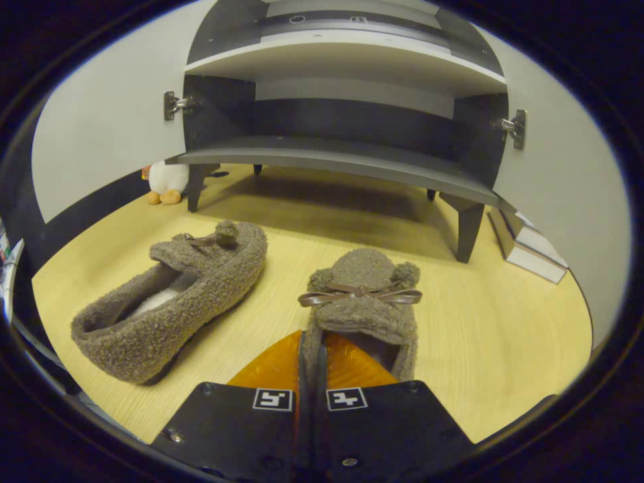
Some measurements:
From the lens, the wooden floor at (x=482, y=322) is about 0.173 metres away.
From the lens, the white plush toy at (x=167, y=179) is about 0.350 metres away.
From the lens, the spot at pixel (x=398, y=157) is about 0.270 metres away.
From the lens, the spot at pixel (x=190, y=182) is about 0.301 metres away.
